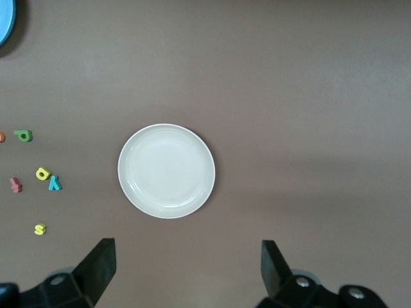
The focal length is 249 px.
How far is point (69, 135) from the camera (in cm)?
52.4
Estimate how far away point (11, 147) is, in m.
0.537
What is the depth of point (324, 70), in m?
0.469
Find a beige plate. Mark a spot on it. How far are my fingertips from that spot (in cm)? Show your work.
Where the fingertips would meet: at (190, 245), depth ~ 16.4 cm
Beige plate: at (167, 171), depth ~ 52.3 cm
Forward = object depth - fingertip depth = 52.3 - 16.4 = 35.9 cm
Right of the fingertips ~ -7.3 cm
Down from the fingertips ~ -2.6 cm
Straight-line distance = sqrt(forward**2 + right**2 + down**2) = sqrt(35.9**2 + (-7.3)**2 + (-2.6)**2) = 36.7 cm
